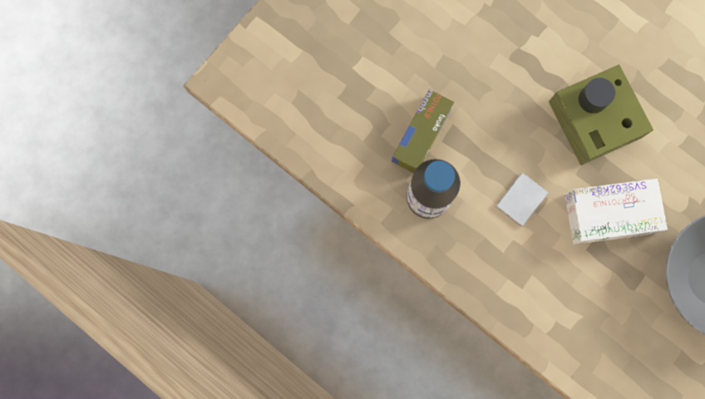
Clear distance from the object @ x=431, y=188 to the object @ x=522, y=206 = 0.052 m
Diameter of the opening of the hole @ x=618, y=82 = 0.008 m
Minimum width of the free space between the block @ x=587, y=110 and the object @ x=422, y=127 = 0.114 m
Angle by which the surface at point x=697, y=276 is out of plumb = 90 degrees
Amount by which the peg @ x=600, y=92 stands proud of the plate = 0.028 m
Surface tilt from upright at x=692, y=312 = 50 degrees
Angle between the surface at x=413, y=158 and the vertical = 90 degrees
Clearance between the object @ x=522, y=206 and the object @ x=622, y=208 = 0.019 m
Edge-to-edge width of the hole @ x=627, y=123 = 0.012 m
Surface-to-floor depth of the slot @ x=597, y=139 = 0.007 m
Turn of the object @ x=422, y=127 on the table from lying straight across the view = 62 degrees
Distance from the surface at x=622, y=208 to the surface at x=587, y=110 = 0.115 m
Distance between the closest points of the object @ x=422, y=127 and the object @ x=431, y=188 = 0.004 m
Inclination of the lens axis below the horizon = 81 degrees
